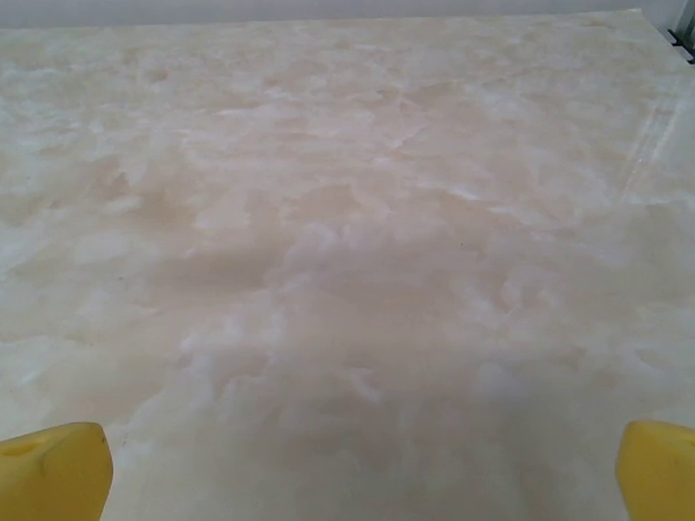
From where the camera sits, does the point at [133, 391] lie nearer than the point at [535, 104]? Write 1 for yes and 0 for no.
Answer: 1
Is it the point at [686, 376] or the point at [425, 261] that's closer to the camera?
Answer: The point at [686, 376] is closer.
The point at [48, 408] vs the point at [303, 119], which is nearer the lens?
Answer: The point at [48, 408] is nearer the lens.
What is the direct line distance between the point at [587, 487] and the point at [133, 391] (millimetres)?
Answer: approx 165 mm
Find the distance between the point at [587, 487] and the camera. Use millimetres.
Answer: Somewhere near 169 mm.
